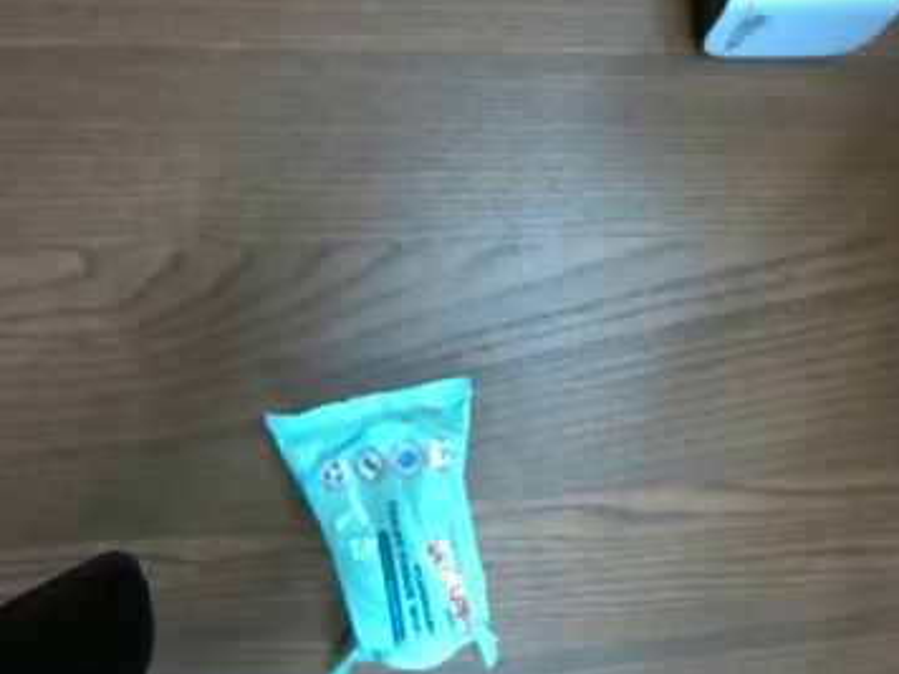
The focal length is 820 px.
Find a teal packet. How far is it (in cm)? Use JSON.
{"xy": [375, 448], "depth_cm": 35.0}
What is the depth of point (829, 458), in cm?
41.7
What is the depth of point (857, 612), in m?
0.42
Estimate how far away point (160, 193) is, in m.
0.35
